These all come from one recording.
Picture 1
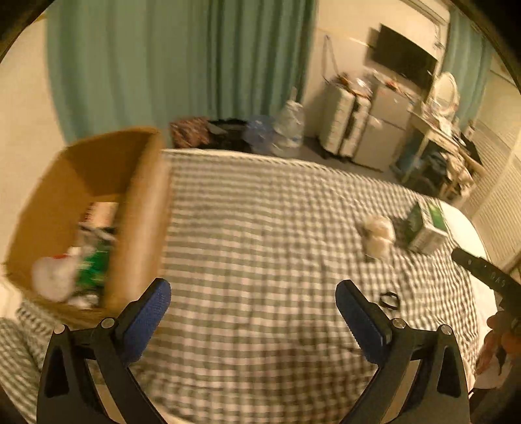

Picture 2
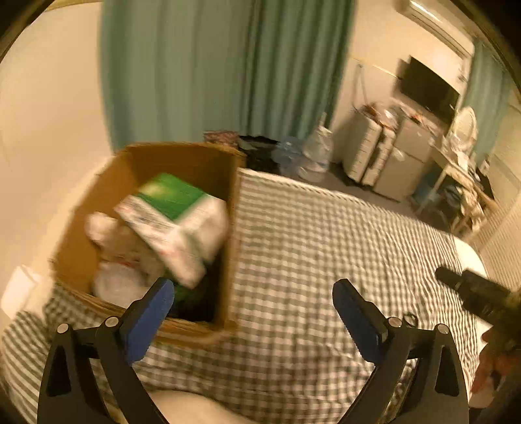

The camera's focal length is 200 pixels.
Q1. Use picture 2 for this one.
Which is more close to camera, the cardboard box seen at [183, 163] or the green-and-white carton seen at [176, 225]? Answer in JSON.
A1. {"estimate": "green-and-white carton"}

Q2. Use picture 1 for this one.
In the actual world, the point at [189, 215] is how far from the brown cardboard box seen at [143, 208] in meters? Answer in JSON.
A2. {"estimate_m": 0.147}

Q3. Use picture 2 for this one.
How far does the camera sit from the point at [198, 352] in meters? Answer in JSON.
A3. {"estimate_m": 0.238}

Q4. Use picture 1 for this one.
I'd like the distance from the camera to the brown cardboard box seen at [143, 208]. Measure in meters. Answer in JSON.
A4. {"estimate_m": 0.194}

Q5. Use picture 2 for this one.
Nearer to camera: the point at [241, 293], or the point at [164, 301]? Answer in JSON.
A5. {"estimate": "point at [164, 301]"}

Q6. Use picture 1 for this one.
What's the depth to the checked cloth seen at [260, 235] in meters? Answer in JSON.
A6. {"estimate_m": 0.328}

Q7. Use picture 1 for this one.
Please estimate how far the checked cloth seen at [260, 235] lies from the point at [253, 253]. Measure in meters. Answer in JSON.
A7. {"estimate_m": 0.036}

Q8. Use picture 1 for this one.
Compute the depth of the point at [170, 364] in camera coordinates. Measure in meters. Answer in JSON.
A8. {"estimate_m": 0.196}

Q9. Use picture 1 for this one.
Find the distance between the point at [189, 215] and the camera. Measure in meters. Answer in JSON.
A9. {"estimate_m": 0.341}

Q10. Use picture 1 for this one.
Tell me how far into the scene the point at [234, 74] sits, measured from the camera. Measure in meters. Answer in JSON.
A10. {"estimate_m": 1.505}

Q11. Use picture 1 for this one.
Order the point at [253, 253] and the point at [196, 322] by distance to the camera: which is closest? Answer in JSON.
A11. {"estimate": "point at [196, 322]"}

